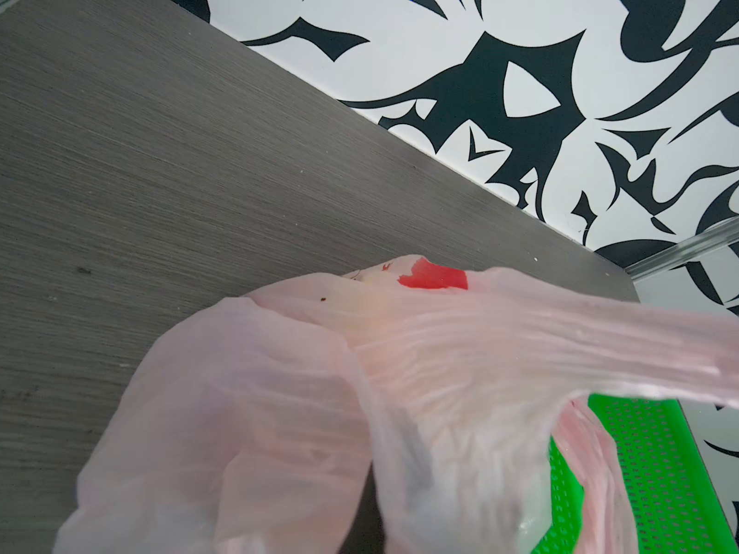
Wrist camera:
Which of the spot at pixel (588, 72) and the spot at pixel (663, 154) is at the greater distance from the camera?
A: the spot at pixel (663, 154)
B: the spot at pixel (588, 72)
A
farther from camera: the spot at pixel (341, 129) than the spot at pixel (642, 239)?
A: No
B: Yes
A
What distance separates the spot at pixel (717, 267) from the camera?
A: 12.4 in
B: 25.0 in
B
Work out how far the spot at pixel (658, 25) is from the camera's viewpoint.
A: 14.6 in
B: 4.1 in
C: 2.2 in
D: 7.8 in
A
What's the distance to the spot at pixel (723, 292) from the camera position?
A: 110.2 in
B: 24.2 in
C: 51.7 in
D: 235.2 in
B
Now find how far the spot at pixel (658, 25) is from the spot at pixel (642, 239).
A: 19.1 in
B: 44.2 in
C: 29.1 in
A
